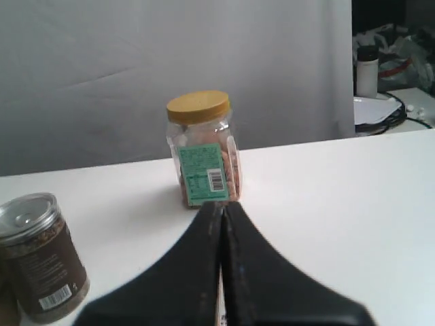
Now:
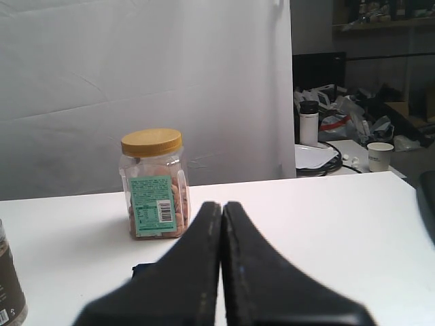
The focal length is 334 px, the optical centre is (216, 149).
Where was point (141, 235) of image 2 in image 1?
[193, 204]
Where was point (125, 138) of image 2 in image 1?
[170, 104]
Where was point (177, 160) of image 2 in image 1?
[226, 126]
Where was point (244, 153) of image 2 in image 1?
[296, 111]
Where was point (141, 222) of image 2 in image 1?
[192, 191]
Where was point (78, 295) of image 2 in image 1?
[135, 267]
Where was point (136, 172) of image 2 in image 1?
[184, 140]
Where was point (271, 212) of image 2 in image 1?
[331, 177]
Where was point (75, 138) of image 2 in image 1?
[122, 104]
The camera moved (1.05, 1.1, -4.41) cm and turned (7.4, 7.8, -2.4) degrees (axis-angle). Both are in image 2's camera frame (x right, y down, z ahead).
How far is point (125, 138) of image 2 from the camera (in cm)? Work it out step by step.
In image 1: (170, 104)
Lens distortion: small
Corrected for the turn = (170, 104) rotated by (-7.4, -7.8, 2.4) degrees = (124, 144)
Parallax in y = 144 − 138 = 6 px, too small to triangulate
Estimated depth ≈ 54.8 cm
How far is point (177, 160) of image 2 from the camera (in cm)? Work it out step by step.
In image 1: (226, 126)
Lens distortion: small
Corrected for the turn = (226, 126) rotated by (-7.4, -7.8, 2.4) degrees = (180, 169)
Parallax in y = 169 − 160 = 9 px, too small to triangulate
Estimated depth ≈ 54.0 cm
